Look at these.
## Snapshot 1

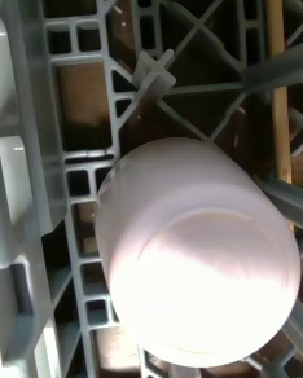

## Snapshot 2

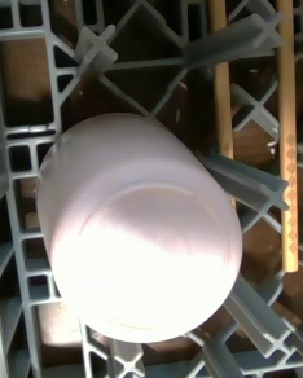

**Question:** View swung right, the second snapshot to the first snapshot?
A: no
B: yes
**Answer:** A

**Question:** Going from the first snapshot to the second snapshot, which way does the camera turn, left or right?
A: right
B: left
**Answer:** A

